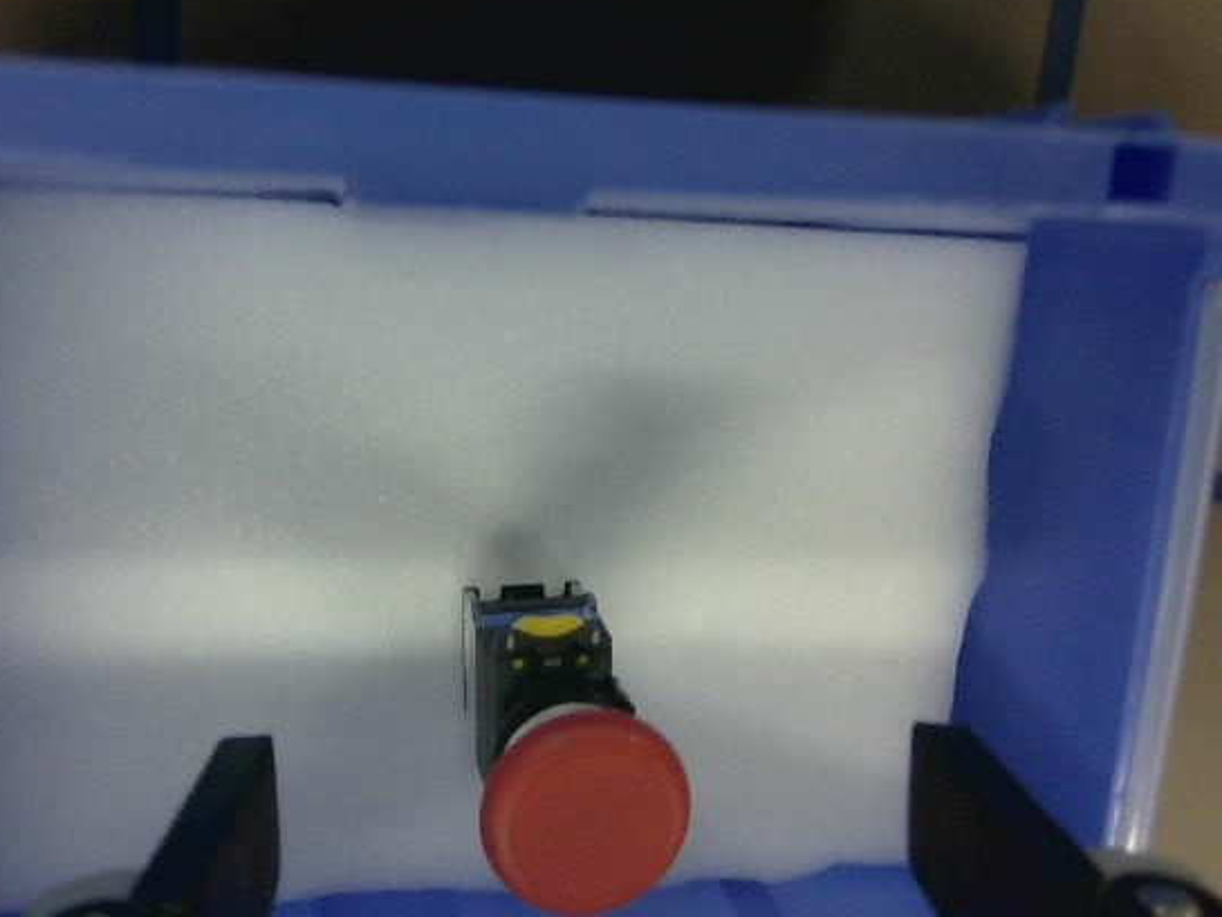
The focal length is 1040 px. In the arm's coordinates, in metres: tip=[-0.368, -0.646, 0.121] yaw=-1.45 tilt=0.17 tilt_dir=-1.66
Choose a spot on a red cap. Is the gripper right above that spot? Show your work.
Red cap: at (586, 794)
Spot straight below the gripper: (521, 623)
Gap right in the image ≈ 0.004 m
Gap up in the image ≈ -0.017 m
Image right, in the arm's axes = (cos(yaw), sin(yaw)) = (cos(-1.45), sin(-1.45)) = (0.121, -0.993)
Image up, in the arm's axes = (-sin(yaw), cos(yaw)) = (0.993, 0.121)
Move = gap right * image right + gap up * image up = 0.004 * (0.121, -0.993) + (-0.017) * (0.993, 0.121) = (-0.016, -0.006) m
Goal = tip + move = (-0.368, -0.646) + (-0.016, -0.006) = (-0.384, -0.652) m
Distance to move = sqrt((-0.016)^2 + (-0.006)^2) = 0.017 m
Lined up (within 0.02 m)? 0.017 < 0.02, so yes
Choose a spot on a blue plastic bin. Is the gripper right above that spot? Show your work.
Blue plastic bin: at (1070, 658)
Spot straight below the gripper: (521, 623)
Gap right in the image ≈ 0.132 m
Gap up in the image ≈ -0.020 m
Image right, in the arm's axes = (cos(yaw), sin(yaw)) = (cos(-1.45), sin(-1.45)) = (0.121, -0.993)
Image up, in the arm's axes = (-sin(yaw), cos(yaw)) = (0.993, 0.121)
Move = gap right * image right + gap up * image up = 0.132 * (0.121, -0.993) + (-0.020) * (0.993, 0.121) = (-0.004, -0.133) m
Goal = tip + move = (-0.368, -0.646) + (-0.004, -0.133) = (-0.372, -0.779) m
Distance to move = sqrt((-0.004)^2 + (-0.133)^2) = 0.133 m
Lined up (within 0.02 m)? 0.133 >= 0.02, so no
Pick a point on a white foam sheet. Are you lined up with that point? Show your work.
White foam sheet: at (238, 433)
Spot straight below the gripper: (521, 623)
Gap right in the image ≈ -0.060 m
Gap up in the image ≈ 0.037 m
Image right, in the arm's axes = (cos(yaw), sin(yaw)) = (cos(-1.45), sin(-1.45)) = (0.121, -0.993)
Image up, in the arm's axes = (-sin(yaw), cos(yaw)) = (0.993, 0.121)
Move = gap right * image right + gap up * image up = -0.060 * (0.121, -0.993) + 0.037 * (0.993, 0.121) = (0.029, 0.064) m
Goal = tip + move = (-0.368, -0.646) + (0.029, 0.064) = (-0.339, -0.582) m
Distance to move = sqrt(0.029^2 + 0.064^2) = 0.070 m
Lined up (within 0.02 m)? 0.070 >= 0.02, so no
